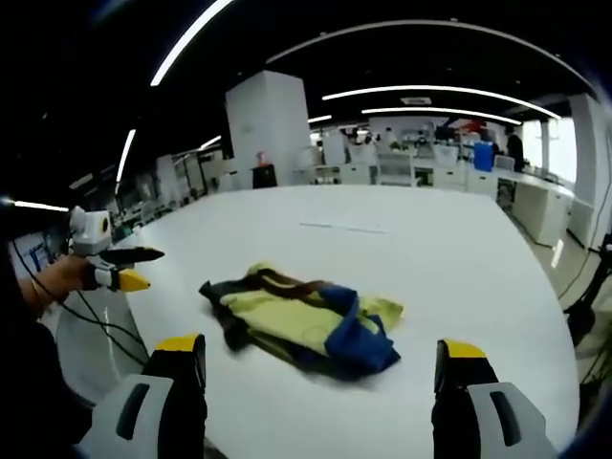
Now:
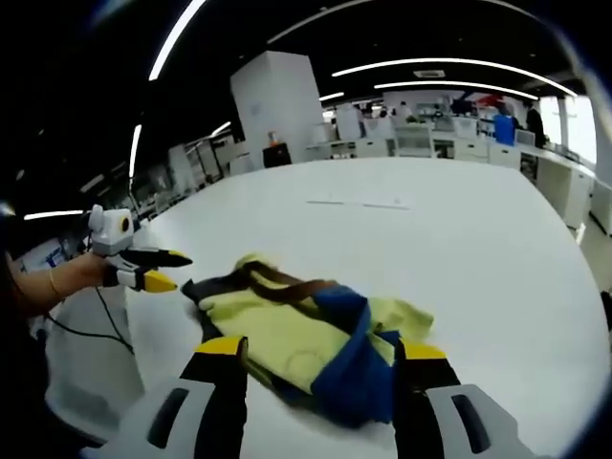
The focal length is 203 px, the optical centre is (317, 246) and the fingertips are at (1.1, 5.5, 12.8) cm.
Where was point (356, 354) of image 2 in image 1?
[349, 328]
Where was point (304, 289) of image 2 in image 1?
[309, 287]
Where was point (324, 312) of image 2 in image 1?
[327, 302]
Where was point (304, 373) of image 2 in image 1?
[316, 339]
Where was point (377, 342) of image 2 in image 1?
[364, 321]
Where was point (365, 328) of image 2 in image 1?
[355, 312]
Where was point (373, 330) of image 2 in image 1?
[361, 314]
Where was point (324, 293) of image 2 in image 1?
[326, 288]
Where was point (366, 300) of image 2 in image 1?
[356, 293]
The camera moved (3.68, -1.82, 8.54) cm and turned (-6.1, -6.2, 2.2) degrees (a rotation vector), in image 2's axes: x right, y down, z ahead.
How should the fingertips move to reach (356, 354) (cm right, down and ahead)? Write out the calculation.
Same point in image 1: (349, 328)
Lens distortion: too large to triangulate
Depth ≈ 13.7 cm
Right of the camera ≈ 3.0 cm
Down from the camera ≈ 8.2 cm
Offset = (right, down, depth) - fingertips = (3.0, 8.2, 13.7) - (1.1, 5.5, 12.8) = (1.9, 2.7, 0.9) cm
Is that point where the fingertips would close? no
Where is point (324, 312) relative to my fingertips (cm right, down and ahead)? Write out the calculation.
Same point in image 1: (327, 302)
Lens distortion: small
With the camera's turn undone = (327, 302) rotated by (6.1, 6.2, -2.2) degrees = (350, 279)
Parallax in y = 279 - 312 = -33 px
Pixels from centre = 279 - 246 = 33 px
Depth = (focal length · move down - pixels from centre · move ahead) / parallax = (203 · (-1.82) - 33 · 8.54) / (-33) = (-369.46 - 281.82) / (-33) = -651.28 / (-33) = 19.7 cm
Right of the camera ≈ 0.7 cm
Down from the camera ≈ 6.6 cm
Offset = (right, down, depth) - fingertips = (0.7, 6.6, 19.7) - (1.1, 5.5, 12.8) = (-0.4, 1.1, 6.9) cm
Is that point where the fingertips would close? no
